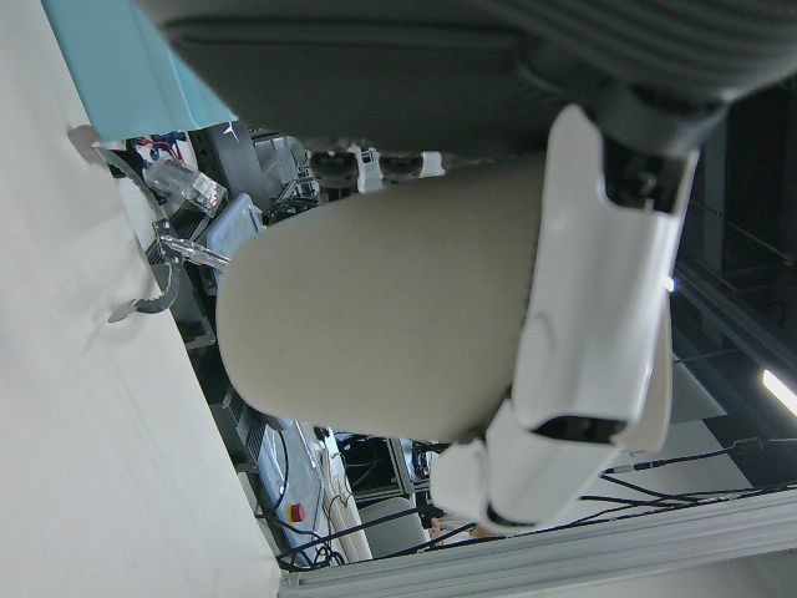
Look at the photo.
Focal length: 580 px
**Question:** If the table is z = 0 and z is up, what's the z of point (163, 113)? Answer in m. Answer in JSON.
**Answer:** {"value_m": 0.065}

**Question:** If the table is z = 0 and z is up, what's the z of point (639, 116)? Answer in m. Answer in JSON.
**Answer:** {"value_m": 0.299}

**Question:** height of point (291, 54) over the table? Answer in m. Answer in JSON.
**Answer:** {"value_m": 0.259}

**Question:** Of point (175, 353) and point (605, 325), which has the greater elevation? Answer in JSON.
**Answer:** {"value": "point (605, 325)"}

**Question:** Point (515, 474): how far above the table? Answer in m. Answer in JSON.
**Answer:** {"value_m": 0.278}

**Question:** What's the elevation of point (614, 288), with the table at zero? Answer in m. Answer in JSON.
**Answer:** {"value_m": 0.294}

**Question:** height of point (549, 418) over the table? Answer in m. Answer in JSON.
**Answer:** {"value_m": 0.284}

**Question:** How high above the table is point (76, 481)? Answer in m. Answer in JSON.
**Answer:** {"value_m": 0.000}

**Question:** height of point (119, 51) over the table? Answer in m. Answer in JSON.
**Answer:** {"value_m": 0.047}

